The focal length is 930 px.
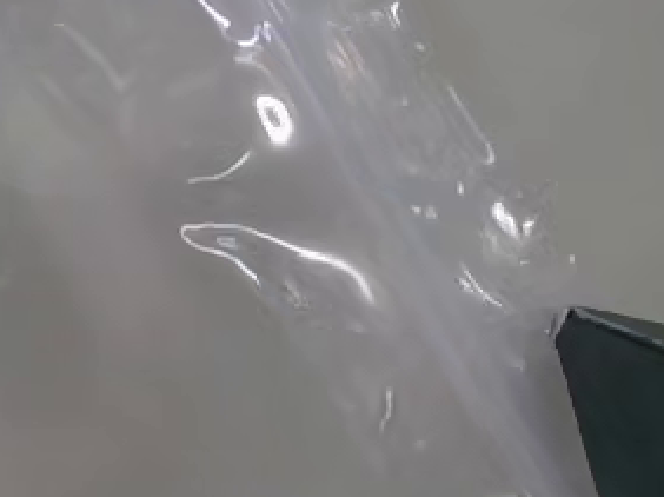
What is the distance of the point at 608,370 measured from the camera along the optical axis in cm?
9.5

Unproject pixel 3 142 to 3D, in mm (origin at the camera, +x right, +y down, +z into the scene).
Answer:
(-42, -14, 115)

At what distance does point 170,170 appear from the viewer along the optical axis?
11.4 centimetres

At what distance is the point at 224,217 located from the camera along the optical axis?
11.3 cm

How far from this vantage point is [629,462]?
0.091m

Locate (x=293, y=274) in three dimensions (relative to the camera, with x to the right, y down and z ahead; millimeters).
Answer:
(-5, 3, 112)

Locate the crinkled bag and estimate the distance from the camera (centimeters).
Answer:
(206, 196), 11.4 centimeters

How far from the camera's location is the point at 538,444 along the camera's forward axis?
10.3 cm

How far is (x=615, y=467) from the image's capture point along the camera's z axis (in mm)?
94

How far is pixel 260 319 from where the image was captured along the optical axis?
112 mm

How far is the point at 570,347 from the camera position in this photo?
10.1 cm
